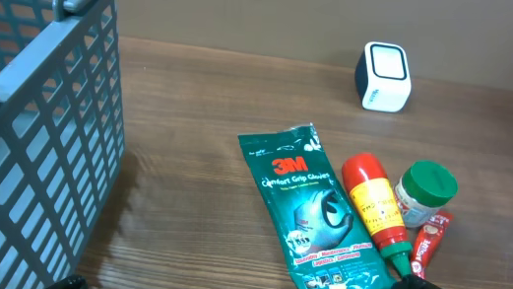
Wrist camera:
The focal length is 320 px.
Turning the picture 90 degrees clockwise into portrait, which half would hold the teal pack, the top or bottom? bottom
If the left arm grips the teal pack across its width and the right arm grips the green lid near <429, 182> the same way, which arm's gripper is open narrower, right arm or left arm? right arm
For a person facing the camera, which one is on their right, the small red packet near <432, 231> or the teal pack? the teal pack
If both were equally far from the lens, would the green lid block more of the view behind it than the teal pack? no
If you slide a card upward over the picture from the bottom, which of the green lid or the small red packet near <432, 231> disappears later? the green lid
Would you need to subtract from the green lid's x-coordinate to reach the centre's x? yes
